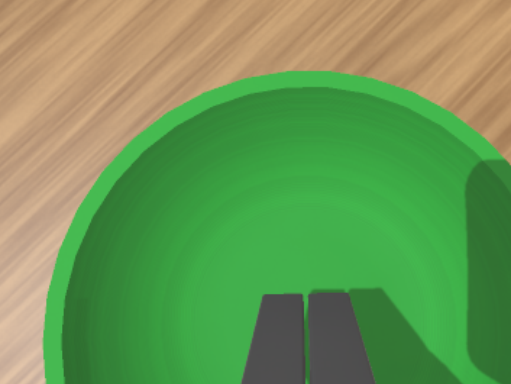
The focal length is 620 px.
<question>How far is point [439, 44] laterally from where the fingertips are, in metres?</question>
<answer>0.030 m right</answer>
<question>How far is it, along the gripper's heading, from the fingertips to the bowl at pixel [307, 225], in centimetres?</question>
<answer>roughly 2.6 cm</answer>
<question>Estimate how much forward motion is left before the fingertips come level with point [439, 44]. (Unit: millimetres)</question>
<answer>roughly 53 mm</answer>
